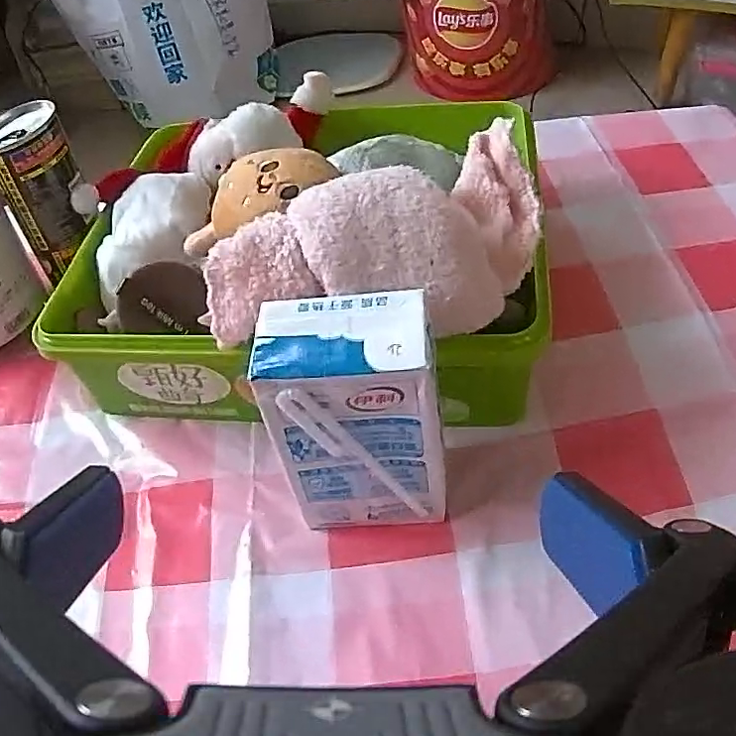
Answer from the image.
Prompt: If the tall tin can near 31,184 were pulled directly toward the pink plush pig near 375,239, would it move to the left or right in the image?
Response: Right.

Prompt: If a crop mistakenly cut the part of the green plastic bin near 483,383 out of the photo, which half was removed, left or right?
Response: Right.

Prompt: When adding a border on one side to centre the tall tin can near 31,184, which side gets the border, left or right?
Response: Left.

